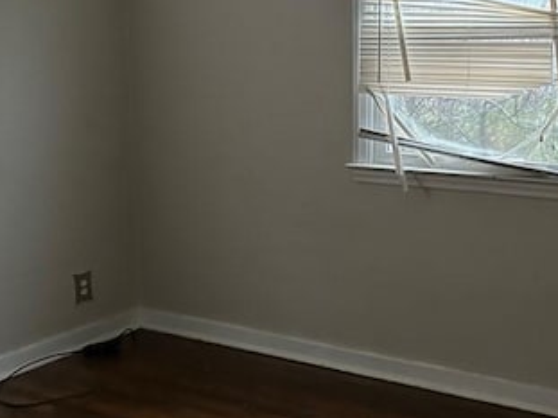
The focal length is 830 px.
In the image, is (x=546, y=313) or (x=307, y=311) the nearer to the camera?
(x=546, y=313)

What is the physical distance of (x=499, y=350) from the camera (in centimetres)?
312

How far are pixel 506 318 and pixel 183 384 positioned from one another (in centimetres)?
132

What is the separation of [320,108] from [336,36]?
0.30 metres

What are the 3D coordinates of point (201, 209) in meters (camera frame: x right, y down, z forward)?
(-0.35, 0.00, 3.87)

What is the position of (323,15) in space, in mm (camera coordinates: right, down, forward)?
(182, -785, 3337)

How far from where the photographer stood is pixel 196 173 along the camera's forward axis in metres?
3.85

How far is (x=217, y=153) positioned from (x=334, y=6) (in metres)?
0.88

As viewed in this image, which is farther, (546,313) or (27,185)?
(27,185)

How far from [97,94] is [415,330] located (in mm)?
1788

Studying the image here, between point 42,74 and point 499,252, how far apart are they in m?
2.04

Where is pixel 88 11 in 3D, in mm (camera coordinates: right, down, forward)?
(-839, -881, 3782)

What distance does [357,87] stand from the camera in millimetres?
3296

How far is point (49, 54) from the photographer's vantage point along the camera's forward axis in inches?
143

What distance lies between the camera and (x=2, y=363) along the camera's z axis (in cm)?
359

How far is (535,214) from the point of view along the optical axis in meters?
2.95

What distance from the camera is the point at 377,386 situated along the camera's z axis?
11.0 ft

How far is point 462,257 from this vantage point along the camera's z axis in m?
3.15

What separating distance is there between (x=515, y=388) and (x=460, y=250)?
0.56m

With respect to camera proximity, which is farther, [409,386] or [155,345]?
[155,345]

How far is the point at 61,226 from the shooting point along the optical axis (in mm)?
3800
